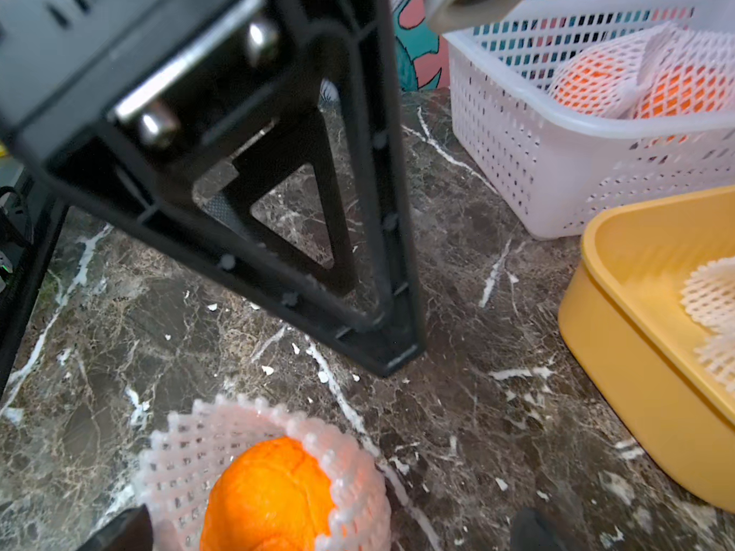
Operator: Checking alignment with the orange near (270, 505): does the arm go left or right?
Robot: left
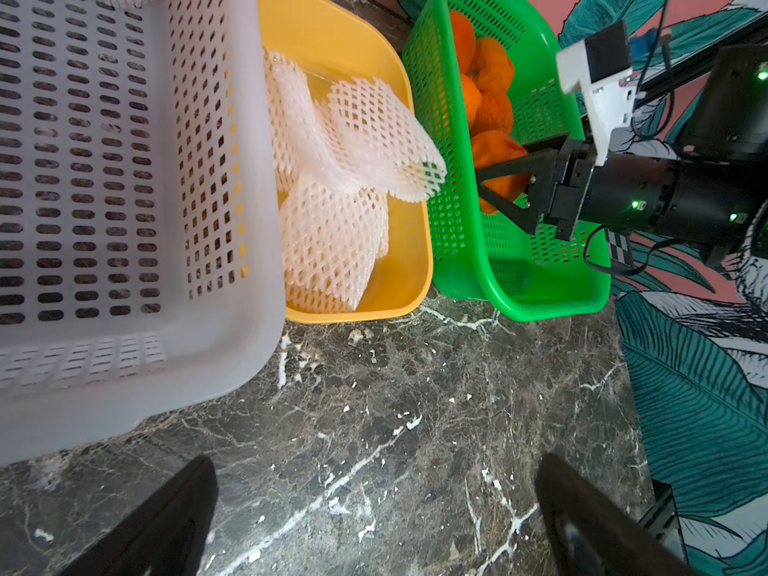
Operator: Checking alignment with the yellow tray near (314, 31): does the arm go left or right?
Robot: left
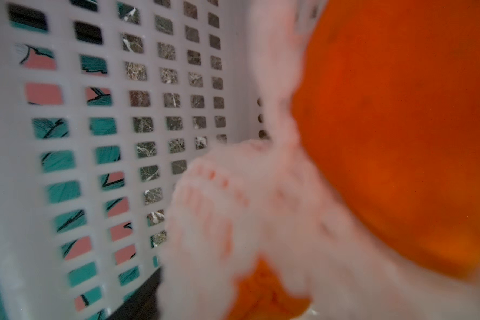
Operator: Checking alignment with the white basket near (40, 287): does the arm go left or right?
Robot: left
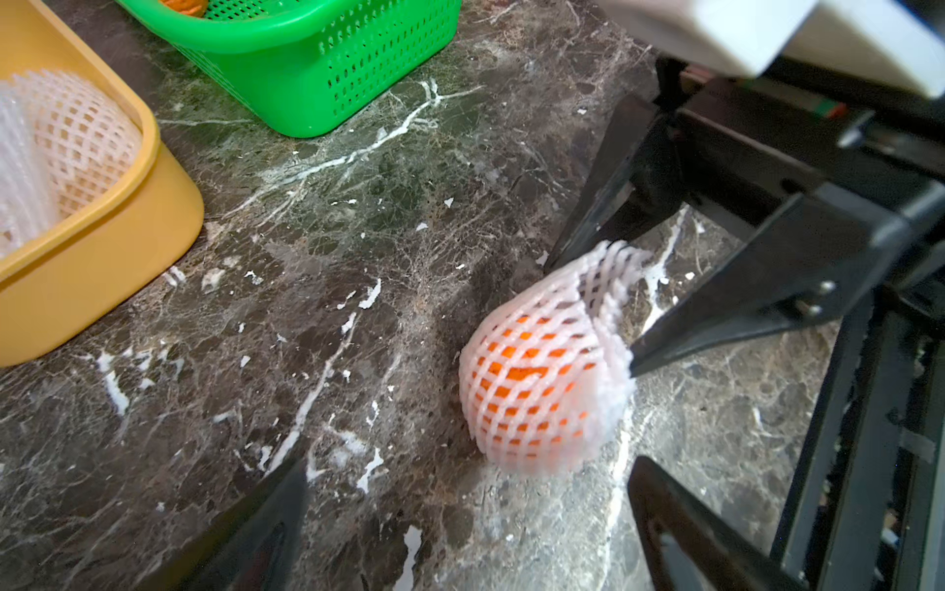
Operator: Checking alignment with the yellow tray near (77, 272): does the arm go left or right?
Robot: left
